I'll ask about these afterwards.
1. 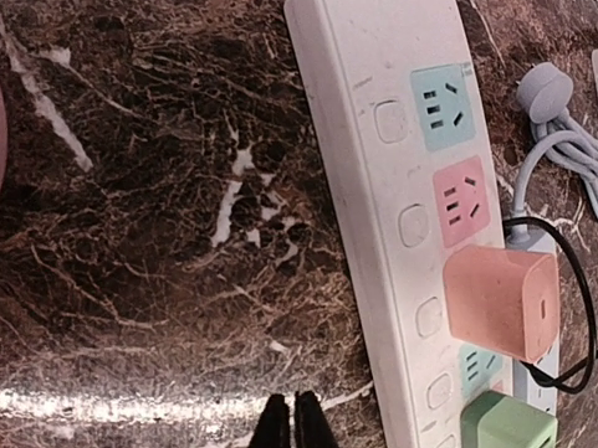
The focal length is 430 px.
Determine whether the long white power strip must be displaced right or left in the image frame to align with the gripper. left
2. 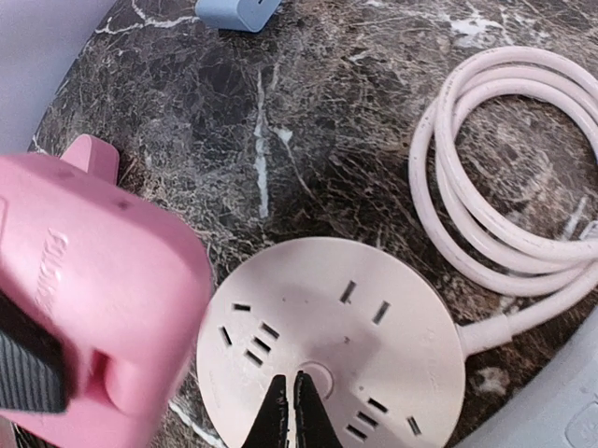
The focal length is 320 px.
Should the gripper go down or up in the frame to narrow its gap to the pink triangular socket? up
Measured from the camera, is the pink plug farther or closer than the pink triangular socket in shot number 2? closer
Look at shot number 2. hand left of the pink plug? no
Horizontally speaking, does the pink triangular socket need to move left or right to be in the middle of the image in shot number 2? right
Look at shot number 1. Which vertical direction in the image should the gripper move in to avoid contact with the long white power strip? down
